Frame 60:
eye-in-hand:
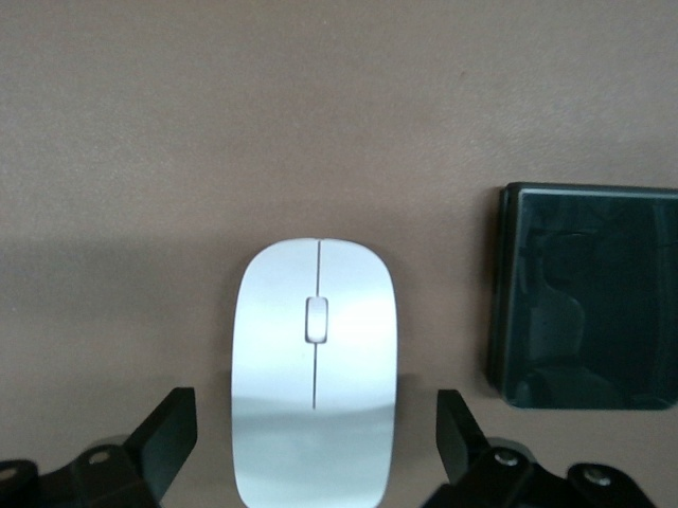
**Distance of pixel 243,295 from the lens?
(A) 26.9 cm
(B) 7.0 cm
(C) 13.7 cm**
C

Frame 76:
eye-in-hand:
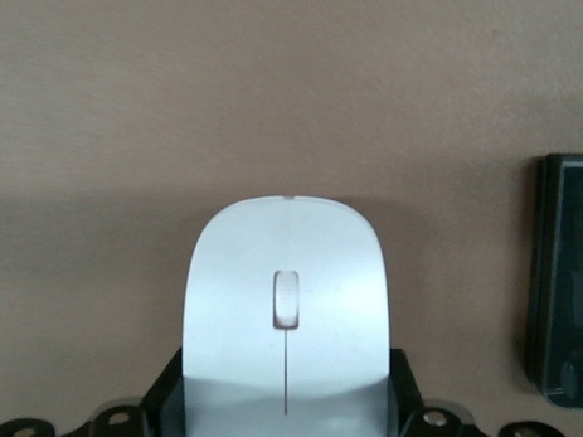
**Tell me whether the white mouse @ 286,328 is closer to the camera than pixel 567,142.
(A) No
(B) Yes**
B

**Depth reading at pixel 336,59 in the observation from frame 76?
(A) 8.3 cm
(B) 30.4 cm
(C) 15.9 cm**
C

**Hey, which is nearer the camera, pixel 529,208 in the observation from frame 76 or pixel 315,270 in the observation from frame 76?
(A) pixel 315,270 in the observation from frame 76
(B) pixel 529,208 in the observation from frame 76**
A

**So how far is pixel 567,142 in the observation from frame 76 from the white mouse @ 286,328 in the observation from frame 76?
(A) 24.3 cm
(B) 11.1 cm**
B

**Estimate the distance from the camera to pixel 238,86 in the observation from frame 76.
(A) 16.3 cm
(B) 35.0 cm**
A

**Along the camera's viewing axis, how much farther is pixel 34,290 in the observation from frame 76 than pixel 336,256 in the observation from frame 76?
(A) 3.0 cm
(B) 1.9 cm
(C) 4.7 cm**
C

